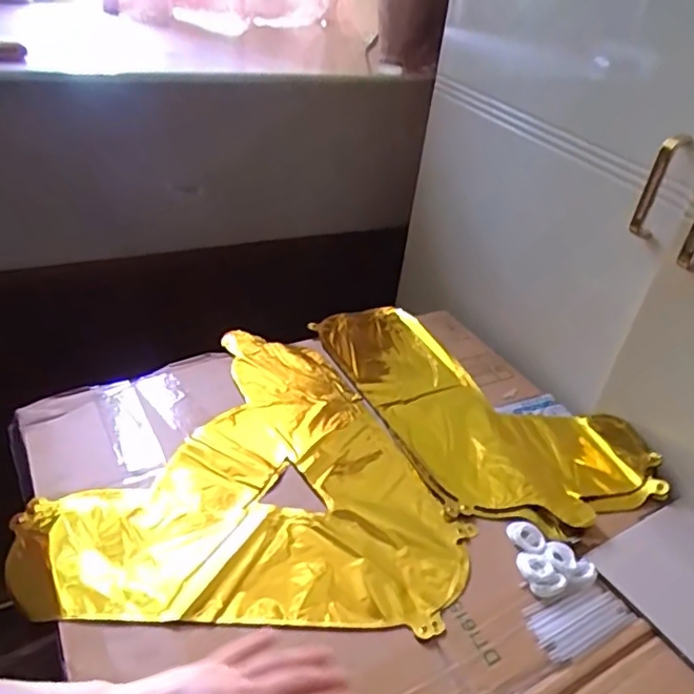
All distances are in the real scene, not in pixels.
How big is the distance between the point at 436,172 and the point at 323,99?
0.239m

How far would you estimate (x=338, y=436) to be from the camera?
628 millimetres

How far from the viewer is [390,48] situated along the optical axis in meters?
1.099

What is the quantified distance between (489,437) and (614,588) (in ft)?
0.626

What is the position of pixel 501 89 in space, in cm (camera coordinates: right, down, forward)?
(28.1, -46.8, 108.6)

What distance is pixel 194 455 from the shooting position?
0.590 m

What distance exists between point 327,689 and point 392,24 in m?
1.085

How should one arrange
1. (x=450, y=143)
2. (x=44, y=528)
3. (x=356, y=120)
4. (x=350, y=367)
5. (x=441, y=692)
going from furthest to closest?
(x=356, y=120)
(x=450, y=143)
(x=350, y=367)
(x=44, y=528)
(x=441, y=692)

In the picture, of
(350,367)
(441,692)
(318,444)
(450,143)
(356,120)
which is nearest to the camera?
(441,692)

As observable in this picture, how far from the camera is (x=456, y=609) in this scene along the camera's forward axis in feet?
1.604

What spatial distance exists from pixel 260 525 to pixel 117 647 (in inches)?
5.69

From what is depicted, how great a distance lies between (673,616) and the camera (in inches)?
20.57

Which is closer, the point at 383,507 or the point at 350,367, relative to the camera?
the point at 383,507

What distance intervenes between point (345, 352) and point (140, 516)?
33.2 centimetres

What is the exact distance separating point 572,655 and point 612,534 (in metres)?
0.145

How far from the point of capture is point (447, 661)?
0.454m

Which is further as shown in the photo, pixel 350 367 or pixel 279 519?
pixel 350 367

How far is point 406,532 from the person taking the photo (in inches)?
21.49

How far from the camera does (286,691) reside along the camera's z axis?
1.194 ft

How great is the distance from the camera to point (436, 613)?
1.582 feet

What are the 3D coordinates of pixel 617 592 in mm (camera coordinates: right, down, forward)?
(236, 214, 520)

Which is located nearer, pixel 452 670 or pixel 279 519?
pixel 452 670

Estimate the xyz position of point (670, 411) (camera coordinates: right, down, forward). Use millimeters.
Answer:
(332, 66, 611)
